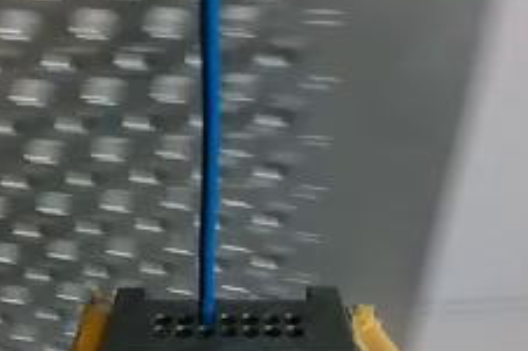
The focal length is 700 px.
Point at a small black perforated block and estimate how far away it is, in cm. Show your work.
Location: (276, 349)
Edge pixels: (103, 345), (353, 345)
Size in pixels = 353 - 103 = 250 px
True size ≈ 4.0 cm
Depth = focal length · true size / size in pixels = 700 · 4.0 / 250 = 11.2 cm
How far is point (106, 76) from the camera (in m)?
0.198
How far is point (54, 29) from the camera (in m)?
0.188
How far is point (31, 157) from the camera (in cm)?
21.3
